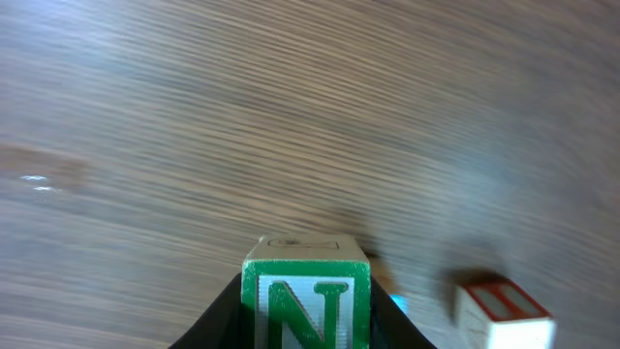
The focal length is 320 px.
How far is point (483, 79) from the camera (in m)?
0.14
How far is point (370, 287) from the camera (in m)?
0.07
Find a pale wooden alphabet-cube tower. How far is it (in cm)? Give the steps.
Position in the image: (306, 270)
Opposite edges: (241, 291), (369, 291)
Size in pixels = 369 − 241 = 128 px
True size ≈ 3.0 cm
Distance from the camera = focal length × true size ÷ size in pixels = 320 × 3.0 ÷ 128 = 7.5 cm
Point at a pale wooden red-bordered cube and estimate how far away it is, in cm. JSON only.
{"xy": [505, 321], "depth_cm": 14.5}
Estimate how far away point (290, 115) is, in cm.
13.9
